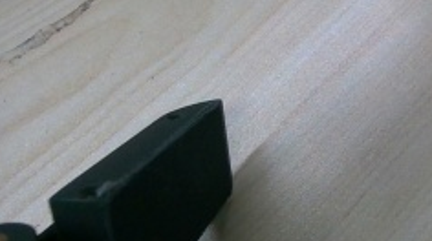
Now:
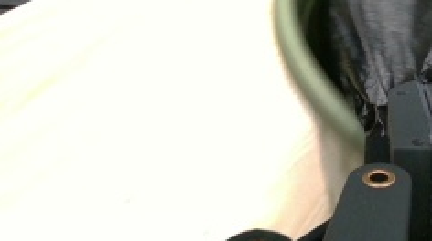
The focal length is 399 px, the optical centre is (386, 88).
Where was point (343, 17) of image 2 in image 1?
out of view
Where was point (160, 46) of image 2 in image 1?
out of view
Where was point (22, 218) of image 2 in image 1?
out of view
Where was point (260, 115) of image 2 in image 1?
out of view
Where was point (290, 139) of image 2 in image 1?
out of view
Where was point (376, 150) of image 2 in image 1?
on the gripper
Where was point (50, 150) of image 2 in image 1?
out of view
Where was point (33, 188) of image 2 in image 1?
out of view
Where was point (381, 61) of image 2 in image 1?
out of view
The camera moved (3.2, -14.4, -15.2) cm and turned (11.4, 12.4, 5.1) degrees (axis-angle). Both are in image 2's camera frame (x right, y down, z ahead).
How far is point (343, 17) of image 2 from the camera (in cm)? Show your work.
Same point in image 1: out of view, so can't triangulate
Depth ≈ 15.6 cm
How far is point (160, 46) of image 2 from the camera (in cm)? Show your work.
Same point in image 1: out of view, so can't triangulate
Depth ≈ 39.6 cm
